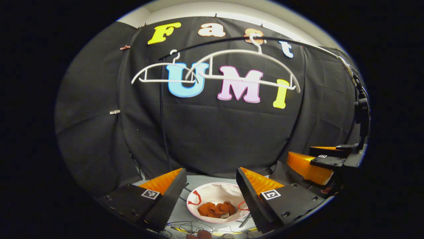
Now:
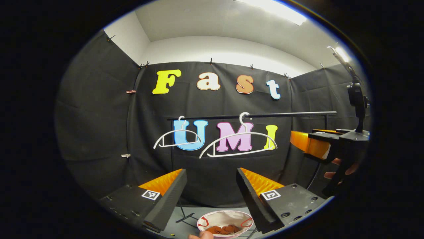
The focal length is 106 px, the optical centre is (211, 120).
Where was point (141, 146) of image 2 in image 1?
[133, 98]
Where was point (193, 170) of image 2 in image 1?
[190, 126]
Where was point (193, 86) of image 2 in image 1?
[194, 33]
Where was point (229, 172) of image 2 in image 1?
[230, 130]
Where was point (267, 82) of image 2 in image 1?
[279, 41]
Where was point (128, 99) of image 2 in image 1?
[121, 54]
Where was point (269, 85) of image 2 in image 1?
[281, 43]
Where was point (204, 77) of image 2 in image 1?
[207, 27]
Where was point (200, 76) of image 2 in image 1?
[202, 26]
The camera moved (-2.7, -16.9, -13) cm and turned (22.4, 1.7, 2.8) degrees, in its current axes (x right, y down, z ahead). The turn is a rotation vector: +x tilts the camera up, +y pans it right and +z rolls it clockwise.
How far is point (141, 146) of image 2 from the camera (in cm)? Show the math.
Match in image 1: (133, 98)
Lens distortion: too large to triangulate
Depth ≈ 87.1 cm
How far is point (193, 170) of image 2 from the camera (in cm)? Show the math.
Match in image 1: (190, 126)
Lens distortion: too large to triangulate
Depth ≈ 86.9 cm
